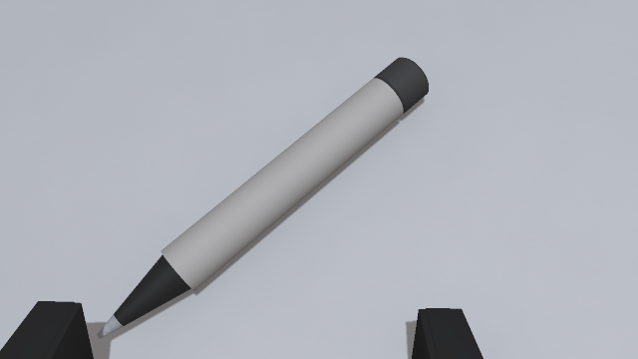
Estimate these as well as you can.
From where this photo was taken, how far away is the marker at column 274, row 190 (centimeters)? ~16.9 centimeters
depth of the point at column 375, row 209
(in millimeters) ~178 millimeters
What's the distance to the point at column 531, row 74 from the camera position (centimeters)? ~19.5 centimeters
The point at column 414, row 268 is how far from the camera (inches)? ~6.6 inches
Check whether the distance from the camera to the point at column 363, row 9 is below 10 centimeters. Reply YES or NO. NO
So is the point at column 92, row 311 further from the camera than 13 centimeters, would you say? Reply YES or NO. YES
